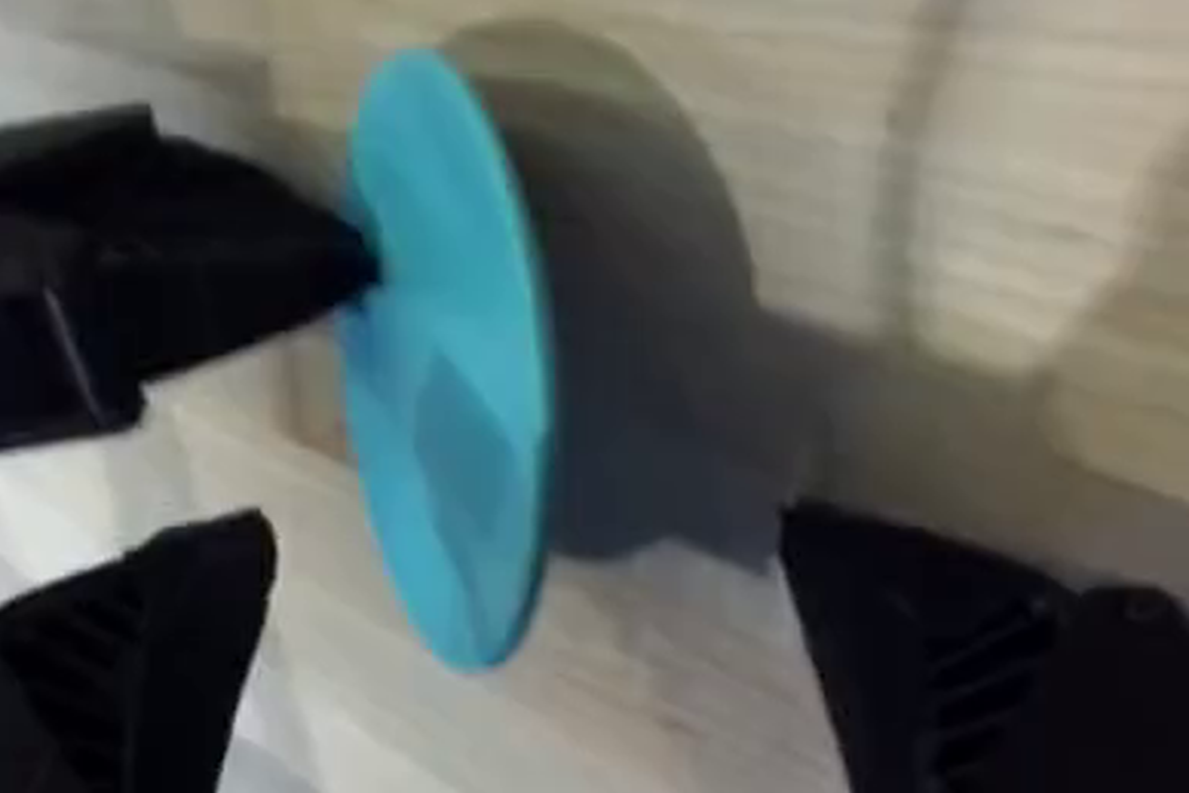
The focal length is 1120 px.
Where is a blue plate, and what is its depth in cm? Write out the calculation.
Position in the image: (448, 338)
Opposite edges: (447, 62), (447, 659)
Size in pixels = 659 - 62 = 597 px
Actual size ~ 10.8 cm
Distance from the camera = focal length * actual size / size in pixels = 1120 * 10.8 / 597 = 20.3 cm
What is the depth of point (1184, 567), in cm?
16.3
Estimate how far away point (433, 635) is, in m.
0.22
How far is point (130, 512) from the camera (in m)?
0.39
